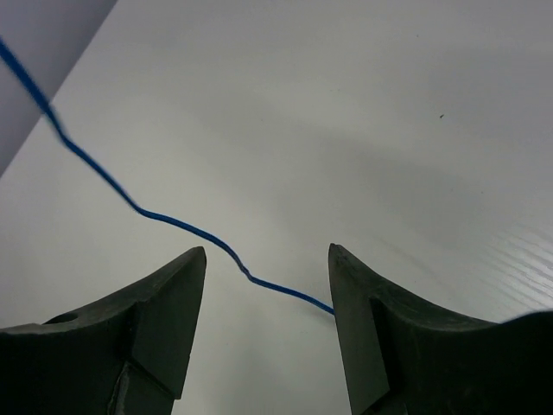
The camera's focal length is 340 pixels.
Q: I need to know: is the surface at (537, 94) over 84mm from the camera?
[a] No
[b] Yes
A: [b] Yes
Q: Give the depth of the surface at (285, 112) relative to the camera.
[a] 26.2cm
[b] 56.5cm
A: [a] 26.2cm
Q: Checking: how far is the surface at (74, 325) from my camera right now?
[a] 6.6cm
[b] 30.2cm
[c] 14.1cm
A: [a] 6.6cm
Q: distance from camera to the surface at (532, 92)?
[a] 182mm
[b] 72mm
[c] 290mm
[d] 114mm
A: [a] 182mm
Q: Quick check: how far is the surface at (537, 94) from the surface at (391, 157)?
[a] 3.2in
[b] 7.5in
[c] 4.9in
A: [a] 3.2in
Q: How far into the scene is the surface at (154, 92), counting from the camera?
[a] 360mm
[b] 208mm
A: [a] 360mm
